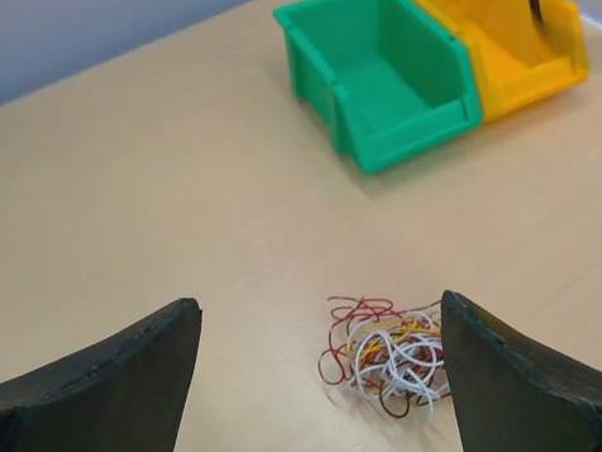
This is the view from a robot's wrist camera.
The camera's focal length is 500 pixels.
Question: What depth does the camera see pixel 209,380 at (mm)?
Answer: 347

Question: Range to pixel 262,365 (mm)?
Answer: 349

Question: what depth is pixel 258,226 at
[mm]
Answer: 422

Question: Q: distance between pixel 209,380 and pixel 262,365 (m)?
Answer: 0.038

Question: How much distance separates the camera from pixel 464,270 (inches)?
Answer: 14.7

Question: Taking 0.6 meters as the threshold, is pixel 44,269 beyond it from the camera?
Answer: no

